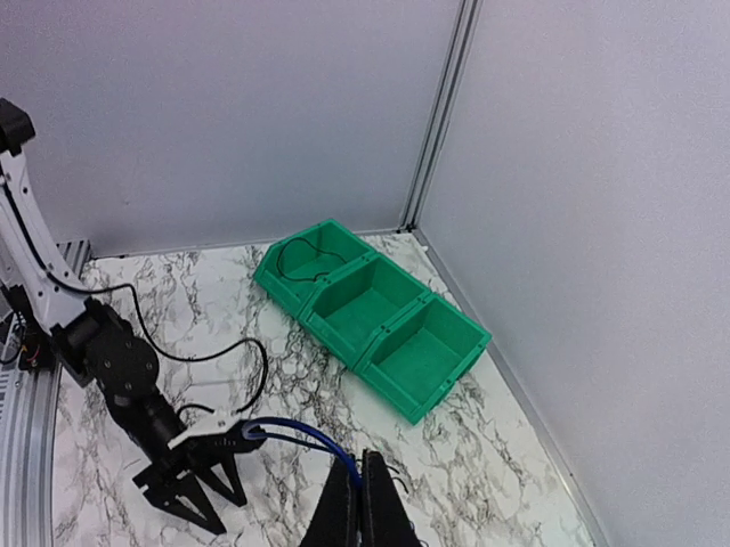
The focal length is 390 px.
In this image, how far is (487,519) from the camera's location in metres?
0.434

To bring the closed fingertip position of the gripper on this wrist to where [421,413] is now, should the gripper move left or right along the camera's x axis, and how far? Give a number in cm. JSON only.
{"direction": "right", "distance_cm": 8.7}

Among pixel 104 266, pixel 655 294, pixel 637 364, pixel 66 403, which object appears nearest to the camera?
pixel 655 294

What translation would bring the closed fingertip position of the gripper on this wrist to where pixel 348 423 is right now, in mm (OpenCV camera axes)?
(-11, 161, 427)

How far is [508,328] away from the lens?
0.648 meters

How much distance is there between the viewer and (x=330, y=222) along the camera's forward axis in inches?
28.55

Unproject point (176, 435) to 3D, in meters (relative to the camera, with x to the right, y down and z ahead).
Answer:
(-0.178, 0.164, 0.339)

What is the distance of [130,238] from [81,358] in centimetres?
47.4

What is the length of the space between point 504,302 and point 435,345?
0.145m

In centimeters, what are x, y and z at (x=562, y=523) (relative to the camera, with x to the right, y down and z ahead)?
(29.7, 36.3, 42.9)

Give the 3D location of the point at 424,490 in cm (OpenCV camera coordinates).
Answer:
(9.1, 29.0, 45.8)

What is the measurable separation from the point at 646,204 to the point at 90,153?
863 mm

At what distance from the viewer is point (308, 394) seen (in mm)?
544

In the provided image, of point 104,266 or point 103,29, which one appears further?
point 104,266

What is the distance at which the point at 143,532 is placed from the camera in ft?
1.143

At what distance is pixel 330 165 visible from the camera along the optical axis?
0.780 meters

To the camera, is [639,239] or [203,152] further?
[203,152]

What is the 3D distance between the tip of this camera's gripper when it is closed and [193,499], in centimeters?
32.0

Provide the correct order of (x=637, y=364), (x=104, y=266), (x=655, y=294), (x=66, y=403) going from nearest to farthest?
(x=655, y=294) → (x=637, y=364) → (x=66, y=403) → (x=104, y=266)

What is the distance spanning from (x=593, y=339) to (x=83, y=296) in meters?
0.619

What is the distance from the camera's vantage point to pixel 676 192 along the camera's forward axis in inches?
13.14

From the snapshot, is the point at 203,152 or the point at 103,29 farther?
the point at 203,152

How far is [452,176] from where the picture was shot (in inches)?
30.38

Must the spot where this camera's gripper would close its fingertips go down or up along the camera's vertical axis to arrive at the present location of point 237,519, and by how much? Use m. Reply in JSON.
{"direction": "down", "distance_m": 0.245}

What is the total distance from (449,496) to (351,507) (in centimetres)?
47.7

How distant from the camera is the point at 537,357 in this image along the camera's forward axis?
57.9cm

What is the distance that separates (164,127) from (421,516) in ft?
2.393
